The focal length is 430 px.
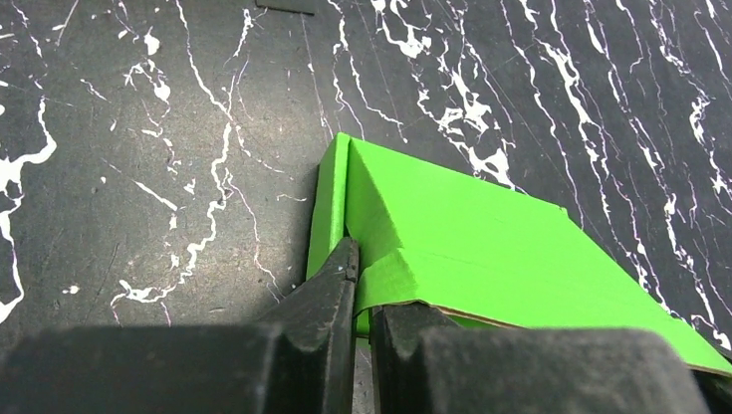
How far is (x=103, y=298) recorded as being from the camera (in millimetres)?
145

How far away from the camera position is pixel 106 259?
0.148m

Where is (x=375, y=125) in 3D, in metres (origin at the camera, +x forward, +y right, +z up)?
(0.215, 0.005, 0.040)

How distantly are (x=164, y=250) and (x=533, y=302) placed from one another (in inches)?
4.98

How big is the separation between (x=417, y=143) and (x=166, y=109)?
119 millimetres

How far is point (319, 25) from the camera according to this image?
218mm

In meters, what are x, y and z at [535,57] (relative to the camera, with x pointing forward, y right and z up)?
(0.290, 0.115, 0.102)

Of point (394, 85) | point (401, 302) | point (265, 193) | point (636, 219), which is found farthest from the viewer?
point (636, 219)

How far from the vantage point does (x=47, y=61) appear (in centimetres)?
15.8

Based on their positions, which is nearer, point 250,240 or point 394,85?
point 250,240

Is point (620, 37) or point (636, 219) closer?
point (636, 219)

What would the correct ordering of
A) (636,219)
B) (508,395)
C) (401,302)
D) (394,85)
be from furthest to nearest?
(636,219) > (394,85) > (401,302) > (508,395)

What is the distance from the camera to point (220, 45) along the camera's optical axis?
0.191 metres

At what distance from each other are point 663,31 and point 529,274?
0.383 m

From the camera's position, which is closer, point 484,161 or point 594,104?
point 484,161

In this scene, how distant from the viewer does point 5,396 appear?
0.031 metres

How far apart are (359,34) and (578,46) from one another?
0.188 metres

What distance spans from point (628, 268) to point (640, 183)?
2.79 inches

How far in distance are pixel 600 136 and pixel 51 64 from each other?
0.312 metres

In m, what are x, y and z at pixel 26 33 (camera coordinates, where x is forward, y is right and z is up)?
(0.158, -0.126, 0.064)

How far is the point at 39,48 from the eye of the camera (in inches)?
6.23

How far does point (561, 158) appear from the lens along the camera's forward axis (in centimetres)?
27.1

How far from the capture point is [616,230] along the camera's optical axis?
0.274 m
